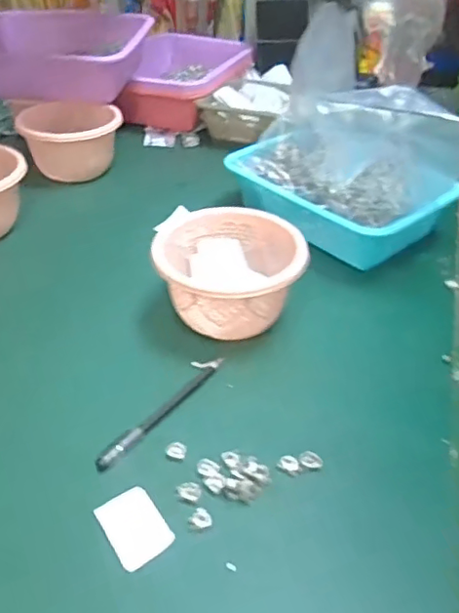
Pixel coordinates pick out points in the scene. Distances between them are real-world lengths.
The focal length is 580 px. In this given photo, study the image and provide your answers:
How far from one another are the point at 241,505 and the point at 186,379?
13.5cm

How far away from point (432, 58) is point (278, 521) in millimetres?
2027

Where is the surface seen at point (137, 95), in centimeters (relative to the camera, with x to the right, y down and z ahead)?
(-15.3, -35.1, 94.1)

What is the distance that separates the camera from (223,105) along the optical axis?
0.95m

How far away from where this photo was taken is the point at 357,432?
0.50 m

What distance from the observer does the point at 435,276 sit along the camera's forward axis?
669 mm

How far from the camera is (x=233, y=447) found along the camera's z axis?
485 millimetres

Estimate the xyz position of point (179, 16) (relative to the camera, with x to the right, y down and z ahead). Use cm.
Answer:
(-11.9, -69.3, 134.0)

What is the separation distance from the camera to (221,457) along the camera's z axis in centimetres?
47.6

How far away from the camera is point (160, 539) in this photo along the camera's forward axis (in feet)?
1.39

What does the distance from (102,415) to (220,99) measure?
0.65m

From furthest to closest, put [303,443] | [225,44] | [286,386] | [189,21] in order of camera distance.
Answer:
[189,21], [225,44], [286,386], [303,443]

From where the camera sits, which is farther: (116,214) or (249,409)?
(116,214)

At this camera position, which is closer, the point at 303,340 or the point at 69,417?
the point at 69,417

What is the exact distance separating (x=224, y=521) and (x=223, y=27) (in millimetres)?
2009

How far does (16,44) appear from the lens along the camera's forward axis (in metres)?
0.94

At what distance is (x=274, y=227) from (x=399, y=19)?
0.66 meters

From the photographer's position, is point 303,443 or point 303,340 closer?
point 303,443

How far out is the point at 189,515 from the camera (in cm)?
43.6

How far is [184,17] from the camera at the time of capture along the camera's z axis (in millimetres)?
1348

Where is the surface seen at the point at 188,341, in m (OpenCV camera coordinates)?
(-0.041, 0.034, 0.578)

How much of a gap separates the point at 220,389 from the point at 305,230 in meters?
0.27

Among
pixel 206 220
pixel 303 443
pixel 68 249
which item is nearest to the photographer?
pixel 303 443
